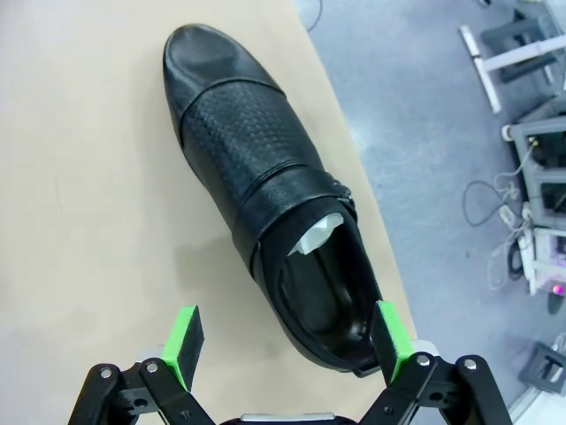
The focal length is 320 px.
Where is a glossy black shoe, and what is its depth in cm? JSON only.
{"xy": [246, 145], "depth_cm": 18.6}
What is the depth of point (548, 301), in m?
1.816
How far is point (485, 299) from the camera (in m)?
1.551
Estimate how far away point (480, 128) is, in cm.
143.8
